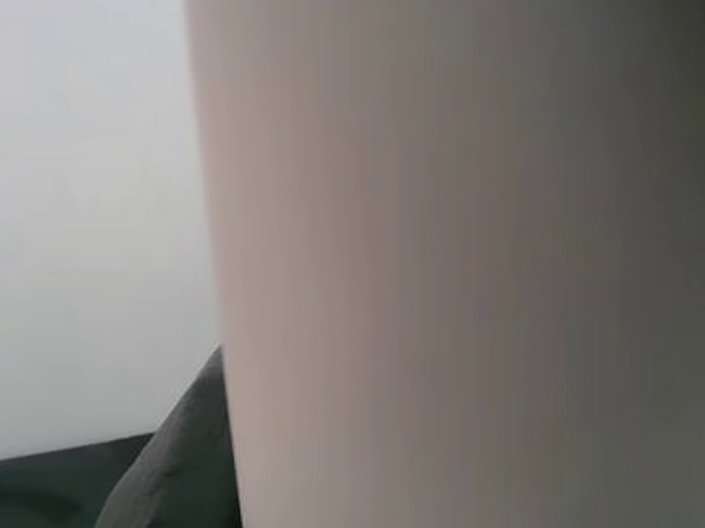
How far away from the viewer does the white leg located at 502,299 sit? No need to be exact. 5 centimetres
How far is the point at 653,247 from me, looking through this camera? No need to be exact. 5 centimetres
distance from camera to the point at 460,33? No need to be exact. 5 centimetres
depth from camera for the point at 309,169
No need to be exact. 5 centimetres
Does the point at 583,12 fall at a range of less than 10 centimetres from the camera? yes
